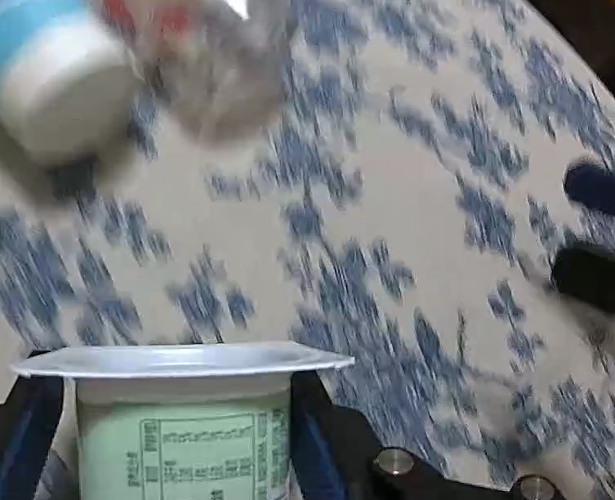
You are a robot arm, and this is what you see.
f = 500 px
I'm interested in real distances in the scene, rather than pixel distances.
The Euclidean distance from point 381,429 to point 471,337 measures 5.3 cm.
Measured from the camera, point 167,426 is 8.9 cm away.
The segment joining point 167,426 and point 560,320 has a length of 18.5 cm.
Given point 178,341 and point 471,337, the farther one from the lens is point 471,337.
